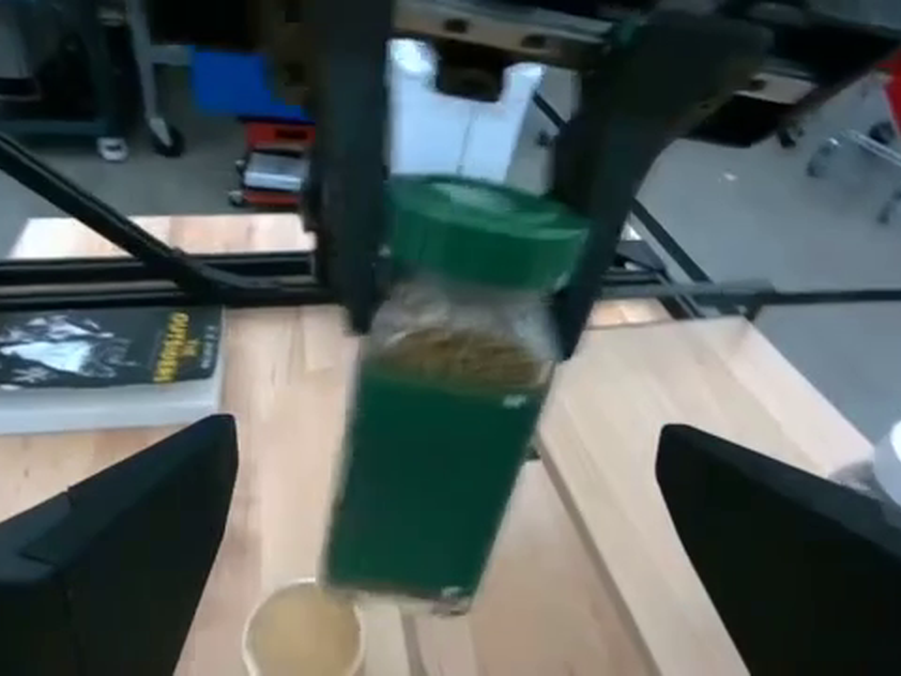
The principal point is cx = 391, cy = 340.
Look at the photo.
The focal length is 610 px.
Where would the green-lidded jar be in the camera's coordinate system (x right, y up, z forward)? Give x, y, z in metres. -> [0.013, -0.001, 0.121]
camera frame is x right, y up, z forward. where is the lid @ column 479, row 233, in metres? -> [0.016, 0.020, 0.112]
